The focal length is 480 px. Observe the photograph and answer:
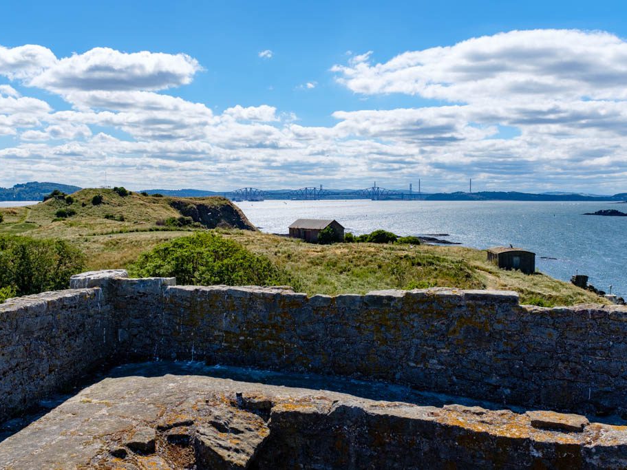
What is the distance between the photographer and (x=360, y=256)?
40.7 meters

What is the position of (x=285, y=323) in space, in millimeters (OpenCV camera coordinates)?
(-473, 1488, 7995)

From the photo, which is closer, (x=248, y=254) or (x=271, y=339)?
(x=271, y=339)

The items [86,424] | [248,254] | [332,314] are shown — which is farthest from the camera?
[248,254]

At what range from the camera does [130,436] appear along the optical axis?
5.79 meters

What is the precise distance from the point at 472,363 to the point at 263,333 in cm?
336

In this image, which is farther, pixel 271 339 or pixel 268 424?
pixel 271 339

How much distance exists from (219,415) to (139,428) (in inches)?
39.0

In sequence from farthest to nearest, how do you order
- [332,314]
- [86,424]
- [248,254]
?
[248,254] → [332,314] → [86,424]

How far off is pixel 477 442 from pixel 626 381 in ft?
8.03

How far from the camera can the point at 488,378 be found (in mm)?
7001

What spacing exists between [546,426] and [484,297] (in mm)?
1910

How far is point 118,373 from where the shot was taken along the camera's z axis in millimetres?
8067

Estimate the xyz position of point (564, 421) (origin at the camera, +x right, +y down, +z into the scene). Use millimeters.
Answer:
(3040, 2259, 5783)

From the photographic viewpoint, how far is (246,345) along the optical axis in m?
8.22

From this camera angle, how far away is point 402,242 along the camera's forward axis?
208 ft

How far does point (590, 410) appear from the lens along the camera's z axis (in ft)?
21.6

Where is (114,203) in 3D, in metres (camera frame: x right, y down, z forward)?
(-32.04, -5.08, 76.91)

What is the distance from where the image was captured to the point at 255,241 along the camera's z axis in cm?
4712

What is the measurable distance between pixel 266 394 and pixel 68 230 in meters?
47.0

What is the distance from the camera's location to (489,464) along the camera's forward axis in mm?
5661

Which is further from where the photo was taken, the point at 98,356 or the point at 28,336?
the point at 98,356

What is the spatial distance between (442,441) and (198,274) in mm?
8931
